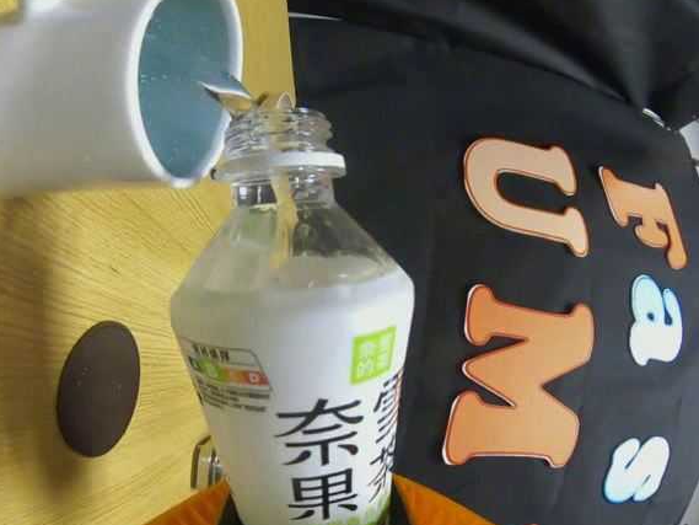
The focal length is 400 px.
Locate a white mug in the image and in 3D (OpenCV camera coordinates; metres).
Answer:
(62, 96), at (-0.049, -0.036, 0.052)

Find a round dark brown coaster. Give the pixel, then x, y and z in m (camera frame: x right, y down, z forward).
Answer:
[100, 389], at (-0.163, 0.090, 0.214)

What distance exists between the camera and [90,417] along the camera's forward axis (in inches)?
7.84

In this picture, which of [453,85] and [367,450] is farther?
[453,85]

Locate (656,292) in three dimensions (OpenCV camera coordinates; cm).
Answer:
(76.0, 4.9, 77.9)

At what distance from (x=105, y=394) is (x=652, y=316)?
40.78 inches

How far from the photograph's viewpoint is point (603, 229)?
0.798m

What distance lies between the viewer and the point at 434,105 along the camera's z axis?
84.0cm

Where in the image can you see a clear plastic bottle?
(295,370)

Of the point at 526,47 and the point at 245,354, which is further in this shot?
the point at 526,47

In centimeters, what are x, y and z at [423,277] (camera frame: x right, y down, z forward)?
(12.6, 2.7, 68.0)

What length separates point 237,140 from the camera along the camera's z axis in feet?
0.281

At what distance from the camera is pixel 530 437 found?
599 mm

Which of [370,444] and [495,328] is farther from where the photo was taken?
[495,328]

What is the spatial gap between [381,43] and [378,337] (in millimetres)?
1057

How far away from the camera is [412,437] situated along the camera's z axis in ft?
1.915

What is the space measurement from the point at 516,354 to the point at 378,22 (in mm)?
950

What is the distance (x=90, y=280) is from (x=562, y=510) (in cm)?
87.6

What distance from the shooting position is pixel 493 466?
0.579 meters

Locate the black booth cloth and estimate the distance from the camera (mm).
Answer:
(457, 78), 886 mm

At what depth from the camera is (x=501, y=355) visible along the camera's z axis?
25.15 inches
